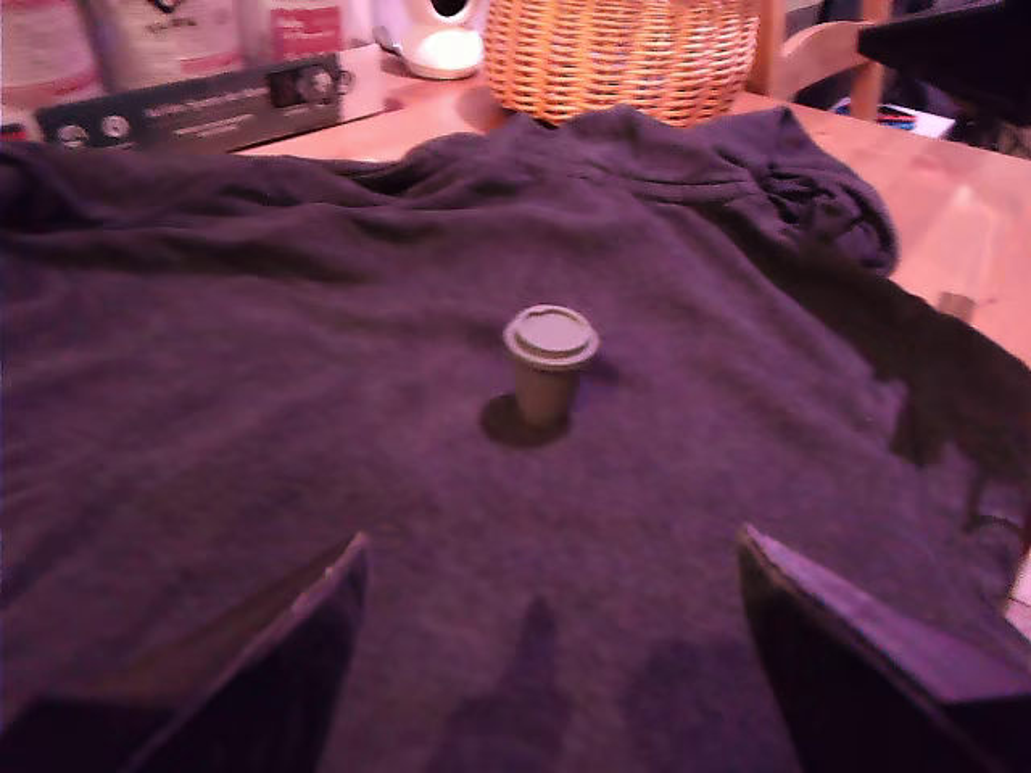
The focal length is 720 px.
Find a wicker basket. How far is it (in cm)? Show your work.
Position in the image: (670, 60)
Endpoints: (485, 62), (751, 62)
Size in pixels = 751 - 485 = 266 px
Real size: about 20.8 cm
Distance = focal length * real size / size in pixels = 720 * 20.8 / 266 = 56.3 cm
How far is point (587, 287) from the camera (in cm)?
36.2
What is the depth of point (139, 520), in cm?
24.0
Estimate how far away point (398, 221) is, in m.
0.38
